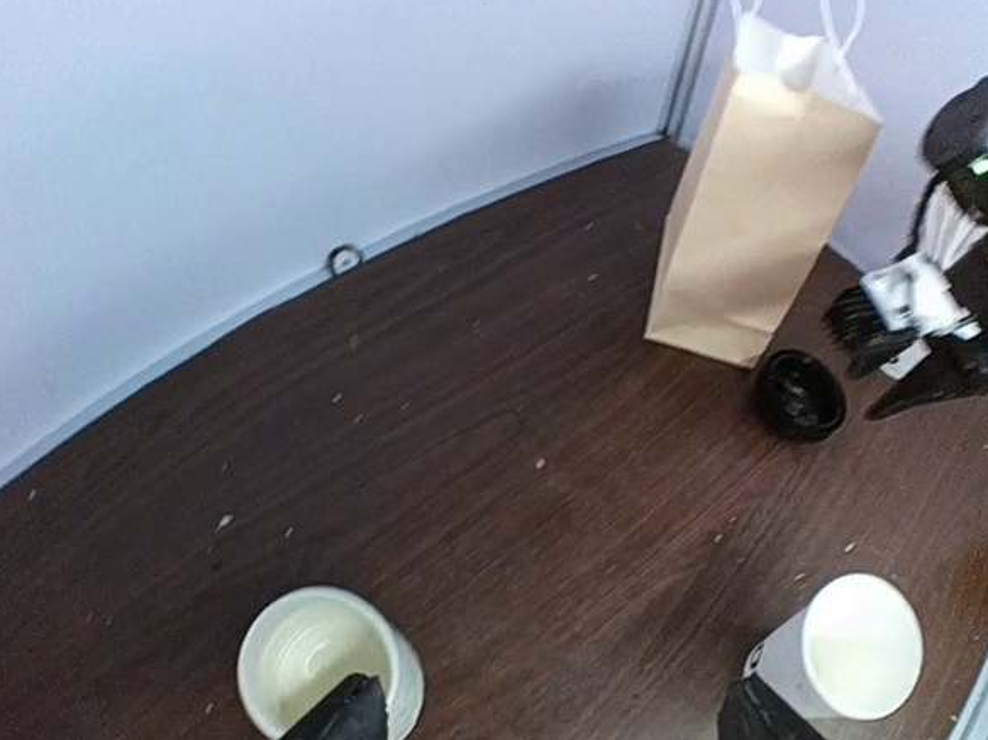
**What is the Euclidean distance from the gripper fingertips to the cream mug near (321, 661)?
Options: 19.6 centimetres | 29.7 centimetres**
29.7 centimetres

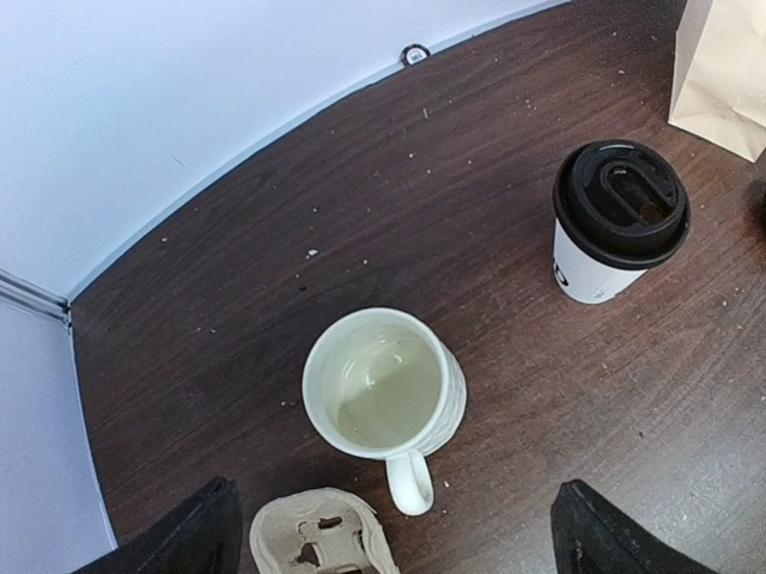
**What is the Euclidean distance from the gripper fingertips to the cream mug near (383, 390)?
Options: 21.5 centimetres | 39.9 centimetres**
21.5 centimetres

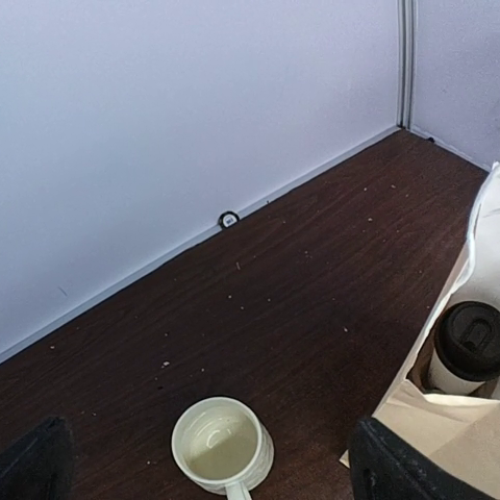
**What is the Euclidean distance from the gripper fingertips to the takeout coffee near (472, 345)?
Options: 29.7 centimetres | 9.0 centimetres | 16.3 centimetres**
29.7 centimetres

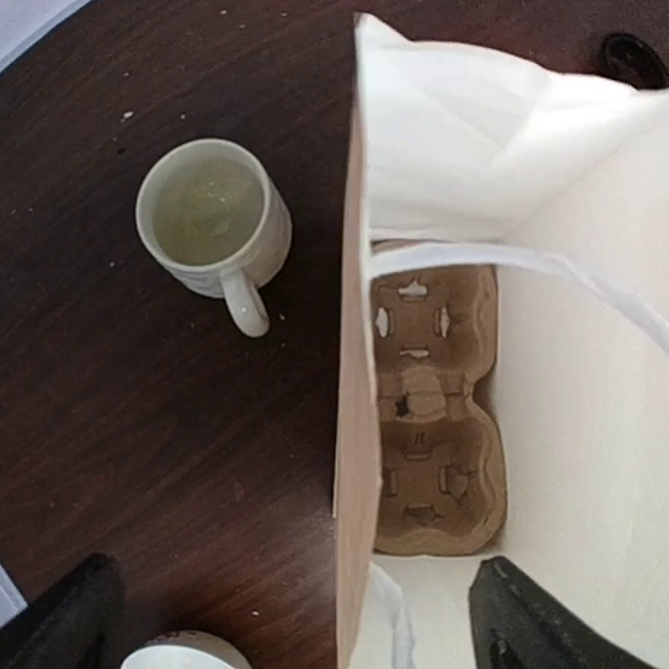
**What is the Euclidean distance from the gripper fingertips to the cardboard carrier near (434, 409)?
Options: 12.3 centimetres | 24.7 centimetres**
24.7 centimetres

